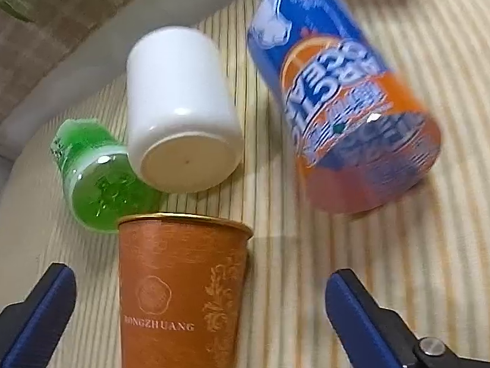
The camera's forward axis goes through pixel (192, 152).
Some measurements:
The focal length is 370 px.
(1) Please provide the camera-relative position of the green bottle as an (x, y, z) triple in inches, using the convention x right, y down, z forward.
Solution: -2.5, 0.5, 9.8
